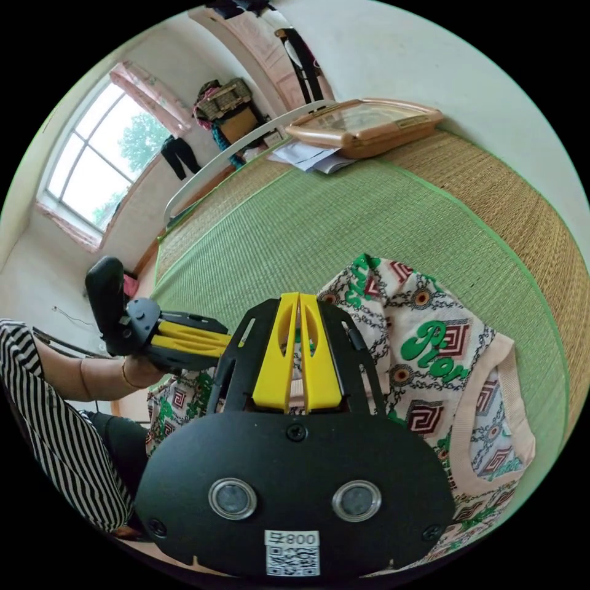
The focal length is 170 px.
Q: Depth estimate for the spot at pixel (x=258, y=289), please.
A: 11.1 inches
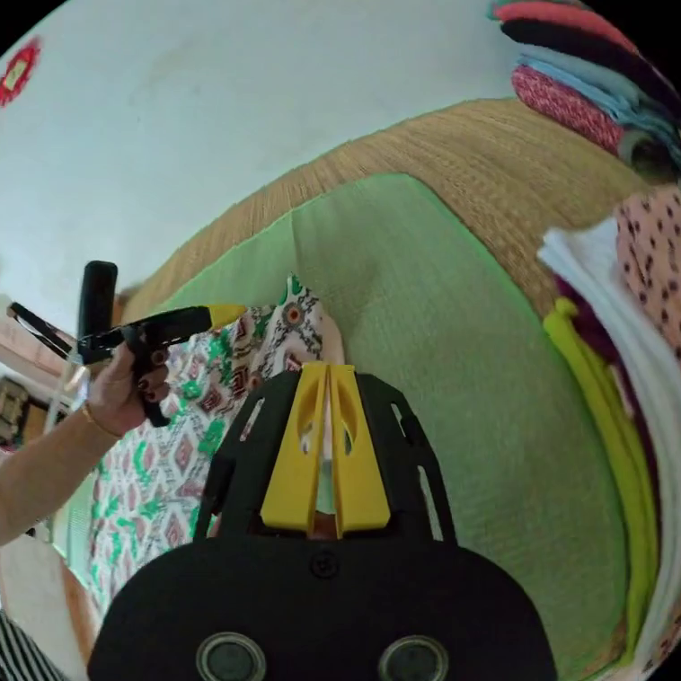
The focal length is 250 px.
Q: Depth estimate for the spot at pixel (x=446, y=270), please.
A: 10.1 inches
